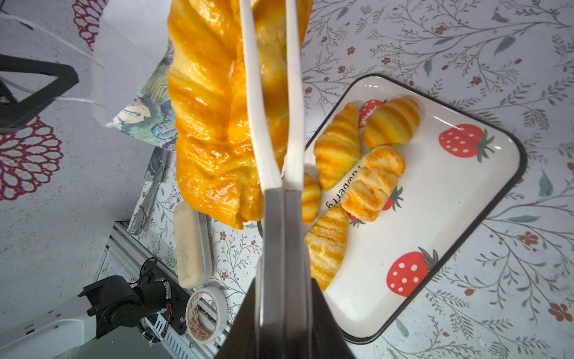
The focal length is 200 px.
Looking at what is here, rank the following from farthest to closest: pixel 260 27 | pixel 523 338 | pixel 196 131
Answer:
pixel 523 338
pixel 196 131
pixel 260 27

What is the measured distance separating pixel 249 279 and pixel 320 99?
1.216ft

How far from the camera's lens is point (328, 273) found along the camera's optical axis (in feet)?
0.994

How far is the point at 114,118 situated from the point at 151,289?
384 mm

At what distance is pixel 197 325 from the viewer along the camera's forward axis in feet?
1.380

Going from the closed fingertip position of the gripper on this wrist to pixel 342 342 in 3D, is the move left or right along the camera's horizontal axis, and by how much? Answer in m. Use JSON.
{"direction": "right", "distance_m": 0.018}

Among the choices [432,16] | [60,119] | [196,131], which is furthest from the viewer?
[60,119]

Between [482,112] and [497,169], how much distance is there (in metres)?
0.083

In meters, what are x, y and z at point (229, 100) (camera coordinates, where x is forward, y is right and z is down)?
(0.136, -0.038, -0.047)

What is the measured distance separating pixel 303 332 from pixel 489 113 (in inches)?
15.51

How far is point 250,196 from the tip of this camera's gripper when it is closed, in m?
0.063

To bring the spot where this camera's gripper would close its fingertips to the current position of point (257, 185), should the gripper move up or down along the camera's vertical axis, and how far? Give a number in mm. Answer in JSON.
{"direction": "up", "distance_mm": 43}

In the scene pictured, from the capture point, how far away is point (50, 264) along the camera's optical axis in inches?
21.04

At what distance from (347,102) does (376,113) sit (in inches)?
2.91

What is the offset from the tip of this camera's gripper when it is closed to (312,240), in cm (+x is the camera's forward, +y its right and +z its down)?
(22.1, 4.4, 4.7)

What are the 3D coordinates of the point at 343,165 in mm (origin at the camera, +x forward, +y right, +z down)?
(330, 96, -14)

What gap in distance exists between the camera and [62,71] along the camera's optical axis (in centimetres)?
22.9

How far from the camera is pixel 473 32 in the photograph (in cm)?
32.0

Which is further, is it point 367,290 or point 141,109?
point 367,290

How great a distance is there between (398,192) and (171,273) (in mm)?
529

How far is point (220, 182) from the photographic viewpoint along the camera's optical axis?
136 millimetres

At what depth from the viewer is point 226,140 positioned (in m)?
0.140

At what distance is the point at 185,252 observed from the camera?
0.425 metres

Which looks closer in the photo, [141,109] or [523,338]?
[141,109]

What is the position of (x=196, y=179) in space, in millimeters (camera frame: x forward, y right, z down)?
(140, -62, 3)

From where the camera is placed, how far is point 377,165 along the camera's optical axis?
0.300 metres

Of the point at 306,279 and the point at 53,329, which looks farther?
the point at 53,329
